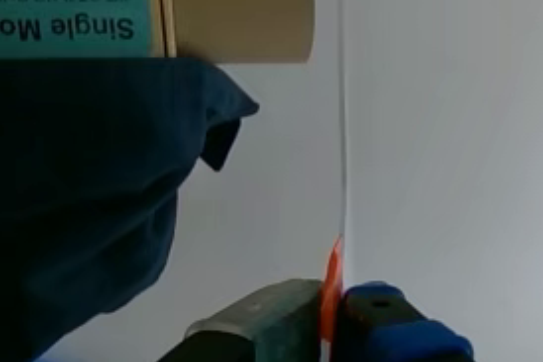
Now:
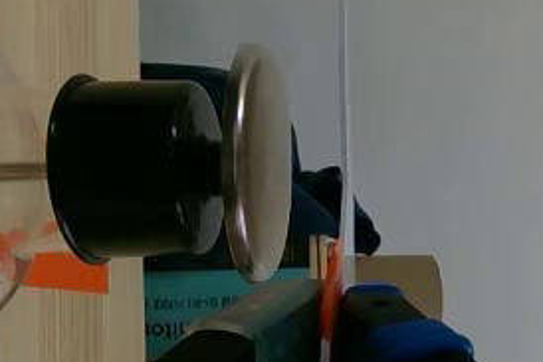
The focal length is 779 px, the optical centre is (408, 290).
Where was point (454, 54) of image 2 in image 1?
out of view
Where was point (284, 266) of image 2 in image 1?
out of view
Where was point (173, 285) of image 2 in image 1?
out of view
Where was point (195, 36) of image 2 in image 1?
out of view
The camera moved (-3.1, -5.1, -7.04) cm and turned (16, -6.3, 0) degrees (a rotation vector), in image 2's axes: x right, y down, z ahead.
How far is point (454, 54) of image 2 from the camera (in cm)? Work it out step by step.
In image 1: out of view, so can't triangulate
Depth by eye ≈ 93.8 cm
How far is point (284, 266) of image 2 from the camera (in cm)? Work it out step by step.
In image 1: out of view, so can't triangulate
Depth by eye ≈ 60.5 cm
